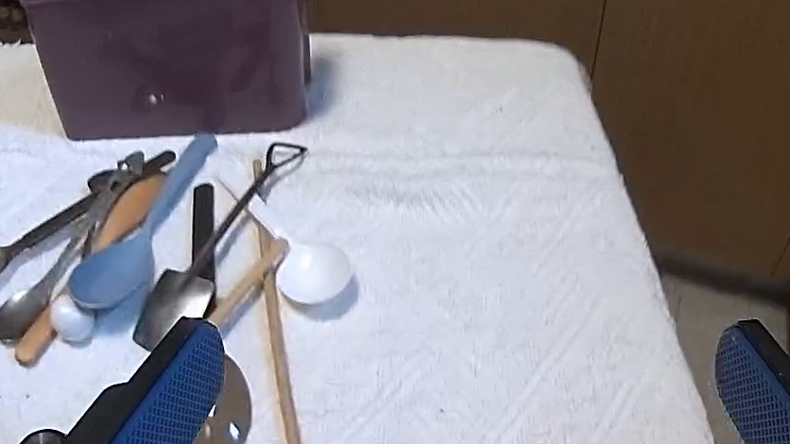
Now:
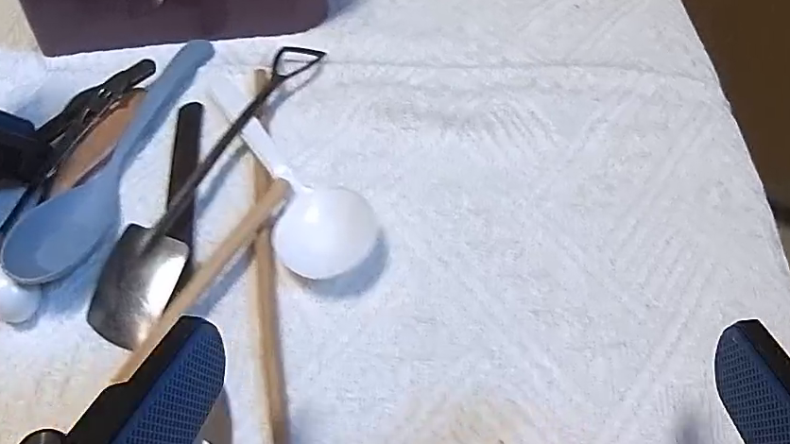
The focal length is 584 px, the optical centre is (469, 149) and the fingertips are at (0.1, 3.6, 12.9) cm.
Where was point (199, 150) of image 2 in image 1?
[214, 218]
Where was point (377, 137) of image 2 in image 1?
[348, 210]
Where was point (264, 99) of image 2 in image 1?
[261, 182]
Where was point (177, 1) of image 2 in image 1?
[183, 101]
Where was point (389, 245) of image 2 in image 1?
[360, 283]
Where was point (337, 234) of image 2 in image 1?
[323, 275]
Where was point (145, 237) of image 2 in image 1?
[179, 278]
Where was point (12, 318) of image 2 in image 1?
[71, 337]
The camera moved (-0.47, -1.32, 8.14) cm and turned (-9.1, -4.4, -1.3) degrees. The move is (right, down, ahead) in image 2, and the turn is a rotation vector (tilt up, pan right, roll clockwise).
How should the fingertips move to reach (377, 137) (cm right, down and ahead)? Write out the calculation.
Match in image 1: (348, 210)
Lens distortion: small
Corrected for the turn = (348, 210) rotated by (9.1, 4.4, 1.3) degrees = (394, 115)
Shift in y = 115 - 137 = -22 px
Pixels from centre = 115 - 149 = -34 px
Depth = (focal length × move down - pixels from centre × move ahead) / shift = (584 × (-1.32) - (-34) × 8.14) / (-22) = (-770.88 - (-276.76)) / (-22) = -494.12 / (-22) = 22.5 cm
Right of the camera = (x - centre x) × depth / focal length = (377 - 469) × 22.5 / 584 = -3.5 cm
Down from the camera = (y - centre y) × depth / focal length = (137 - 149) × 22.5 / 584 = -0.5 cm
Offset = (right, down, depth) - fingertips = (-3.5, -0.5, 22.5) - (0.1, 3.6, 12.9) = (-3.6, -4.1, 9.6) cm
Would closing now pinch that exact spot? no
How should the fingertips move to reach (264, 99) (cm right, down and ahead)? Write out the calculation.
Match in image 1: (261, 182)
Lens distortion: small
Corrected for the turn = (261, 182) rotated by (9.1, 4.4, 1.3) degrees = (310, 85)
Shift in x = 310 - 264 = 46 px
Pixels from centre = 310 - 469 = -159 px
Depth = (focal length × move right - pixels from centre × move ahead) / shift = (584 × (-0.47) - (-159) × 8.14) / 46 = (-274.48 - (-1294.26)) / 46 = 1019.78 / 46 = 22.2 cm
Right of the camera ≈ -8.2 cm
Down from the camera ≈ -2.0 cm
Offset = (right, down, depth) - fingertips = (-8.2, -2.0, 22.2) - (0.1, 3.6, 12.9) = (-8.3, -5.6, 9.3) cm
Would closing now pinch that exact spot? no
